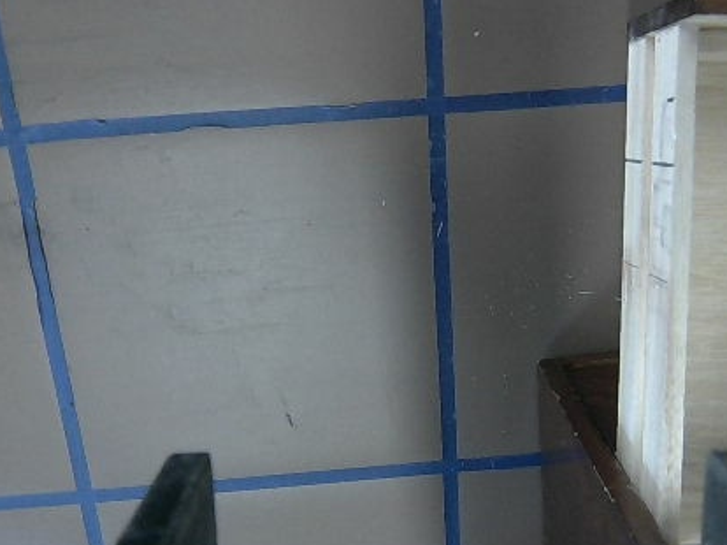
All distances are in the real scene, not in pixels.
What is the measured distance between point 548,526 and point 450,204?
8.63 inches

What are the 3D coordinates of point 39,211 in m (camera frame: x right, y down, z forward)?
(-0.185, -0.035, 0.476)

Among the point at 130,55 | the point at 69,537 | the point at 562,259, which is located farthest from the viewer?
the point at 69,537

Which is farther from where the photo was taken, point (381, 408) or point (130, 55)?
point (381, 408)

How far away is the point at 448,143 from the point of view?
468 mm

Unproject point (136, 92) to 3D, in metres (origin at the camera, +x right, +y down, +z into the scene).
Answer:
(-0.125, -0.099, 0.457)

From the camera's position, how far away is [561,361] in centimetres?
50.4

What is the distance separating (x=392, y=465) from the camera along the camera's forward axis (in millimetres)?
531

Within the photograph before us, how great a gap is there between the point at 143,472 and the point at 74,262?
14.2 centimetres

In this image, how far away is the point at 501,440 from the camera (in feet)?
1.728

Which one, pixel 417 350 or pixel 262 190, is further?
pixel 417 350

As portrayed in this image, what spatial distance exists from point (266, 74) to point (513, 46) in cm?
13.8

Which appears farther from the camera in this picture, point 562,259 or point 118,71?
point 562,259

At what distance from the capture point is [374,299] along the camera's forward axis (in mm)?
496

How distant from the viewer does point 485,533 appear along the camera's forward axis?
54.8 cm

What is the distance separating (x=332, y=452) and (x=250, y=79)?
237 millimetres

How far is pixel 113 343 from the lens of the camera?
1.646ft

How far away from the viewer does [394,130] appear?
465mm

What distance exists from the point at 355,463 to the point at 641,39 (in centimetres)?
31.3

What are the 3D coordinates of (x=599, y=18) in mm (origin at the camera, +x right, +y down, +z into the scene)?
(131, -141, 448)

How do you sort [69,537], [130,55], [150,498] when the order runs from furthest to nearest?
1. [69,537]
2. [130,55]
3. [150,498]

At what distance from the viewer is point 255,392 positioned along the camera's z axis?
513 mm

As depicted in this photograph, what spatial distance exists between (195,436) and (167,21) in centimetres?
25.0
